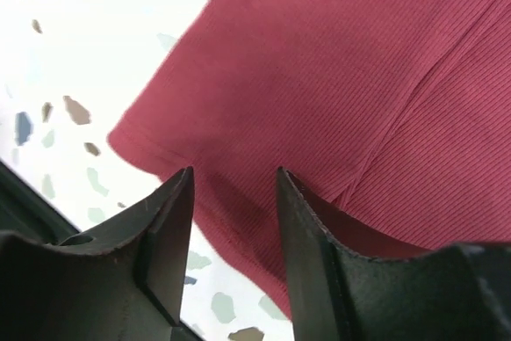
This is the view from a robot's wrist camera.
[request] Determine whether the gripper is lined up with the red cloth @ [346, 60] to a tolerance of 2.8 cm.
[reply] No
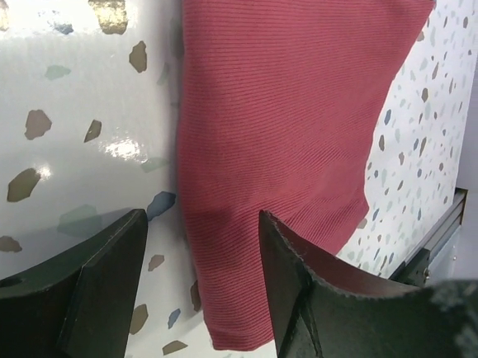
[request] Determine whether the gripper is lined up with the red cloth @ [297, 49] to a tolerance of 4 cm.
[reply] No
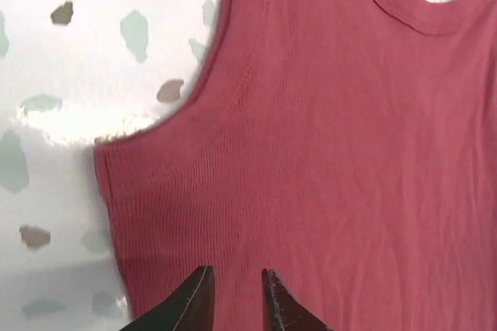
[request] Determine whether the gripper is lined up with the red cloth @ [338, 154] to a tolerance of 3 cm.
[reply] No
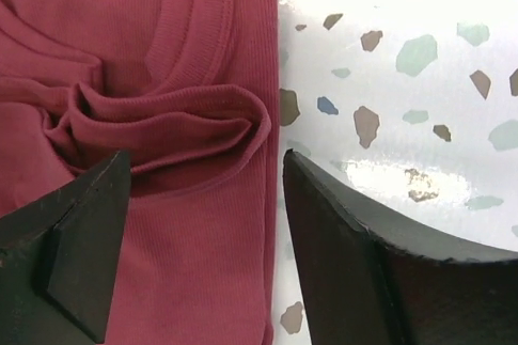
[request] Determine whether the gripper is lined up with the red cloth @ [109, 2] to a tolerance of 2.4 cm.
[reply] No
